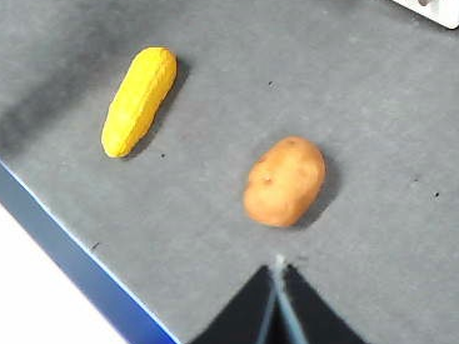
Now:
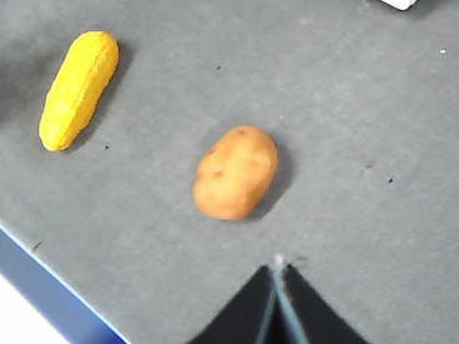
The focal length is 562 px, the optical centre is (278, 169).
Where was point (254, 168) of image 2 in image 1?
[302, 177]
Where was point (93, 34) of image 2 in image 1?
[153, 50]
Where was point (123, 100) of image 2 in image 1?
[179, 112]
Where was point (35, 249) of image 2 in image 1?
[93, 249]
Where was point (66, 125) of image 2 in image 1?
[127, 134]
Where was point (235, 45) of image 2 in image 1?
[287, 61]
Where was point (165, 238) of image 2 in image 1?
[215, 243]
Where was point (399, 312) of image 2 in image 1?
[444, 324]
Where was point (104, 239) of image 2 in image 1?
[157, 242]
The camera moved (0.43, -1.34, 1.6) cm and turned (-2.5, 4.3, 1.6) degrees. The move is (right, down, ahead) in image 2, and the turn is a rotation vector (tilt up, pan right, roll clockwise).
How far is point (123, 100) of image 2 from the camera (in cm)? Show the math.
Match in image 1: (179, 112)
Lens distortion: small
Corrected for the turn = (179, 112) rotated by (2.5, -4.3, -1.6) degrees = (132, 89)
Disparity in y = 89 - 100 = -11 px
Pixels from centre = 89 - 169 = -80 px
Depth = (focal length * move down - pixels from centre * move ahead) / disparity = (562 * (-1.34) - (-80) * 1.6) / (-11) = (-753.08 - (-128)) / (-11) = -625.08 / (-11) = 56.8 cm
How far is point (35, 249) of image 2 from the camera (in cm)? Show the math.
Match in image 1: (93, 249)
Lens distortion: small
Corrected for the turn = (93, 249) rotated by (2.5, -4.3, -1.6) degrees = (48, 232)
Disparity in y = 232 - 249 = -17 px
Pixels from centre = 232 - 169 = 63 px
Depth = (focal length * move down - pixels from centre * move ahead) / disparity = (562 * (-1.34) - 63 * 1.6) / (-17) = (-753.08 - 100.8) / (-17) = -853.88 / (-17) = 50.2 cm
